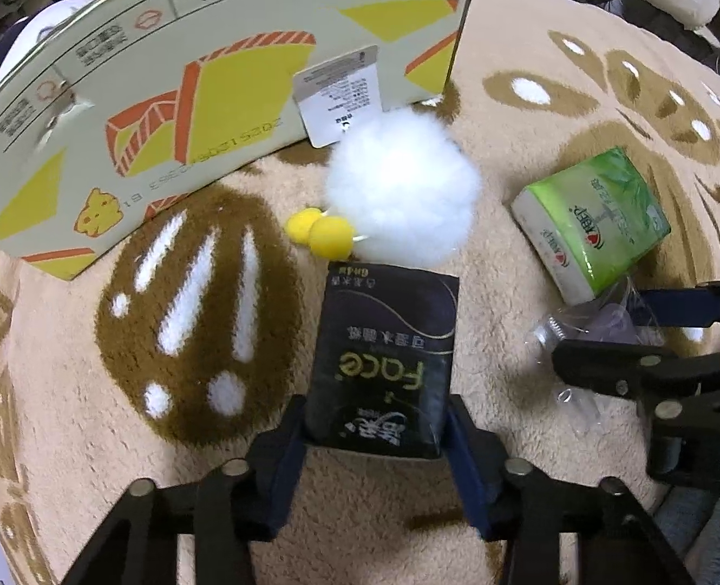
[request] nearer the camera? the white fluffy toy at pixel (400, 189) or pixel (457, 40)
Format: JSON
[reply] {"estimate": "white fluffy toy at pixel (400, 189)"}
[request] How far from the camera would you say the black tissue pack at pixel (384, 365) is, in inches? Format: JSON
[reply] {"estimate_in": 3.8}
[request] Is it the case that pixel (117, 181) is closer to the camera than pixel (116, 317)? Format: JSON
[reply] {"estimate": true}
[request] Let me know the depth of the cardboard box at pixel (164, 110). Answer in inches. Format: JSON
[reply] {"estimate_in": 3.7}
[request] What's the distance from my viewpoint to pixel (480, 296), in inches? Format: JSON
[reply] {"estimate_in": 5.0}
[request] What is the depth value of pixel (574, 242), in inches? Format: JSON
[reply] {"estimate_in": 4.2}
